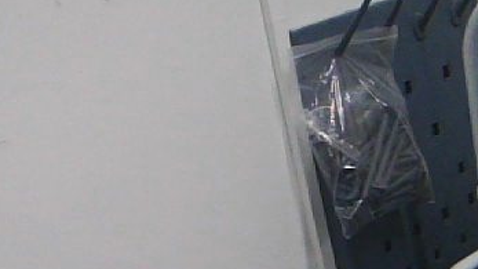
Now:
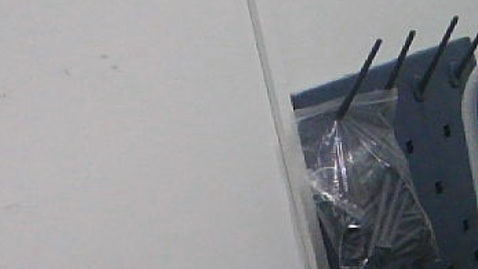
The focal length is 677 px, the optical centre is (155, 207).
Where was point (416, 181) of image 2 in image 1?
[413, 122]
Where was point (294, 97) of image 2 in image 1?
[292, 33]
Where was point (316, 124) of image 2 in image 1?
[314, 62]
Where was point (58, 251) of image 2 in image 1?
[50, 191]
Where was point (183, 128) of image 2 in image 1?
[178, 66]
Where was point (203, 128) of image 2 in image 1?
[197, 66]
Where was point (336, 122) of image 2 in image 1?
[335, 59]
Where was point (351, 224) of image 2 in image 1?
[347, 164]
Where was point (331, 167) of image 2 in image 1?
[328, 106]
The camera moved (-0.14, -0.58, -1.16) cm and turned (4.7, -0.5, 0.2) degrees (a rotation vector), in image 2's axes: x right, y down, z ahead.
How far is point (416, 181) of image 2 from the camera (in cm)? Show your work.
Same point in image 1: (413, 122)
Lens distortion: small
With the camera's turn undone = (413, 122) rotated by (-4.7, 0.5, -0.2) degrees = (418, 177)
Parallax in y = 177 - 181 = -4 px, too small to triangulate
Depth by eye: about 107.6 cm
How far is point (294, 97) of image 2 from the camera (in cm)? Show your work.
Same point in image 1: (292, 33)
Lens distortion: small
With the camera's turn undone = (292, 33) rotated by (-4.7, 0.5, -0.2) degrees = (295, 90)
Parallax in y = 90 - 97 = -7 px, too small to triangulate
Depth by eye: about 96.6 cm
